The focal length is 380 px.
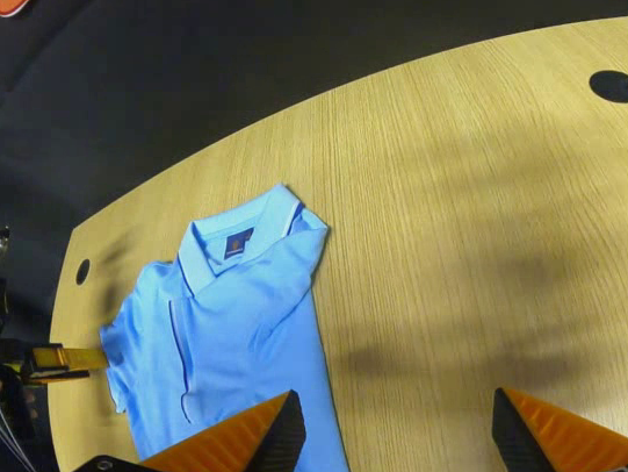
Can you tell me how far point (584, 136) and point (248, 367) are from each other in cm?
38.0

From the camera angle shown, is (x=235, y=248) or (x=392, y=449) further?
(x=235, y=248)

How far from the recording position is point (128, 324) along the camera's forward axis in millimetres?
446

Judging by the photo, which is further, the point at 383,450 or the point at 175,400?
the point at 175,400

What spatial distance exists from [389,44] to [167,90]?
28.2cm

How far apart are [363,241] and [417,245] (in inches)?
1.96

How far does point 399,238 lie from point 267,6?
30.0 centimetres

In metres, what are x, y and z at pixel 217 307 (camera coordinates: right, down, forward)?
(-0.098, 0.079, 0.358)

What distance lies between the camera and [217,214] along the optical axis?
44.4 centimetres

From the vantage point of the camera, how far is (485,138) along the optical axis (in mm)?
305

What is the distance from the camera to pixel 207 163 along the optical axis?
0.535 meters

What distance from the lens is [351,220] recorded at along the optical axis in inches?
13.34

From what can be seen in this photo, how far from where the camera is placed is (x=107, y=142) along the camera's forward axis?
1.623 feet

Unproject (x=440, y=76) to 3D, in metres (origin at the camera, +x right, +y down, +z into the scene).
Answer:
(0.140, -0.215, 0.380)

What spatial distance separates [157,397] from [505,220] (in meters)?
0.408

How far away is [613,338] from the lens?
17.3 cm

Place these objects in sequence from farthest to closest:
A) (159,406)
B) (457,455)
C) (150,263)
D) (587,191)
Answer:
(150,263) → (159,406) → (587,191) → (457,455)

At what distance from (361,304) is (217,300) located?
0.505 ft

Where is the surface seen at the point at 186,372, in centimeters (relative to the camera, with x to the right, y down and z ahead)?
(-13.8, 15.6, 34.7)

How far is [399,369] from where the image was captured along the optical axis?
247 mm

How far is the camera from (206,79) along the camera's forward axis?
16.30 inches

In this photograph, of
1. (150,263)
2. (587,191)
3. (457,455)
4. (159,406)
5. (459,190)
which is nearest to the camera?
(457,455)
